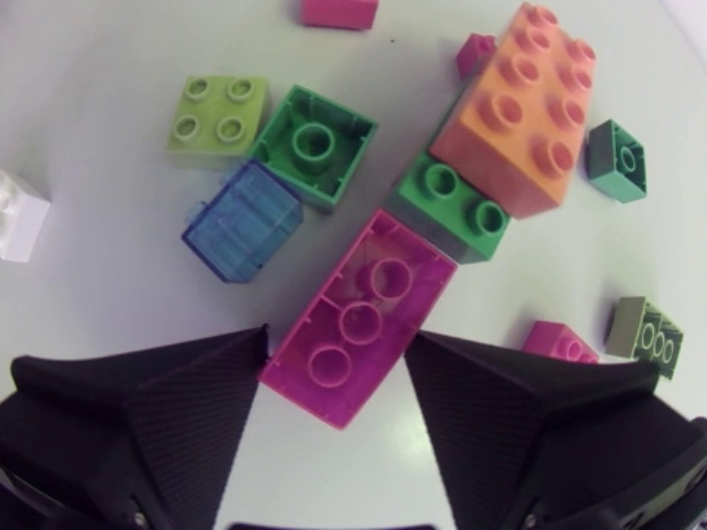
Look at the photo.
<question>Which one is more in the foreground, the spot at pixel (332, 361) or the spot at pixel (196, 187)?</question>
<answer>The spot at pixel (332, 361)</answer>
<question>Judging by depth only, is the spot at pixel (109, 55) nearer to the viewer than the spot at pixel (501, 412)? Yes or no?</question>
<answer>No</answer>
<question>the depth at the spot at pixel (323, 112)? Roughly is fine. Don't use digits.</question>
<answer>Ten centimetres</answer>
